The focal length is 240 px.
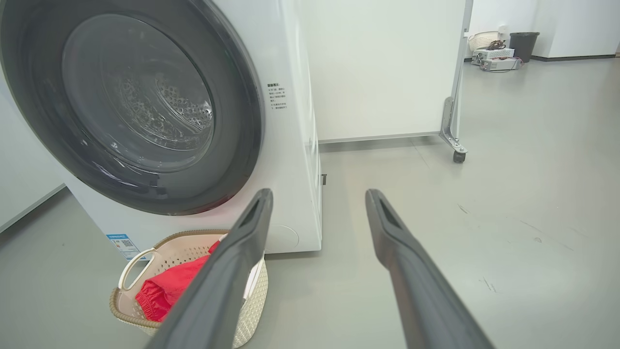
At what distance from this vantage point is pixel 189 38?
13.21 inches

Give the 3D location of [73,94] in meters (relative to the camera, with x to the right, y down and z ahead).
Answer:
(-0.437, -0.149, 0.425)

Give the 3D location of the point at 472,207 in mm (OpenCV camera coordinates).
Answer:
(510, 102, 729)

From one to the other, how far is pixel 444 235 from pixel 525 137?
81.4 cm

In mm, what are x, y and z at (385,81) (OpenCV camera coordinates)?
(311, -371, 945)

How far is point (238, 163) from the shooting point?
1.406 ft

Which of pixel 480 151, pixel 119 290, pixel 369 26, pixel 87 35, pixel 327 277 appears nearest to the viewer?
pixel 87 35

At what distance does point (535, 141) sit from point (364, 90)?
31.59 inches

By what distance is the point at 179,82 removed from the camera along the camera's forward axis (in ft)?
1.41

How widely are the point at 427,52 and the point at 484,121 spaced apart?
660 millimetres

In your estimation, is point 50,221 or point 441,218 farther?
point 50,221

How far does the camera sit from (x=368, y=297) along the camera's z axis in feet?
1.72

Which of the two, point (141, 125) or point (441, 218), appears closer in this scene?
point (141, 125)

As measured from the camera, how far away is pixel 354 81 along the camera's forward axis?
0.95 m

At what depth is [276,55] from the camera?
1.208 ft

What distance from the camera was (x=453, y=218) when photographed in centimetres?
70.0

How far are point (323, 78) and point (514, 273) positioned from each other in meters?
0.85

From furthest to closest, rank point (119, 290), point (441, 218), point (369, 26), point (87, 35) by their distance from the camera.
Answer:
point (369, 26) > point (441, 218) > point (119, 290) > point (87, 35)

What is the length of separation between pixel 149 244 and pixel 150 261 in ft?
0.37

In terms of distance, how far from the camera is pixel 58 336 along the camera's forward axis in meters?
0.52

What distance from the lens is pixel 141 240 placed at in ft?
2.02

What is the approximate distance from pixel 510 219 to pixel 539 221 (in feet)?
0.24

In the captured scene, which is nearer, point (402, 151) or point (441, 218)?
point (441, 218)
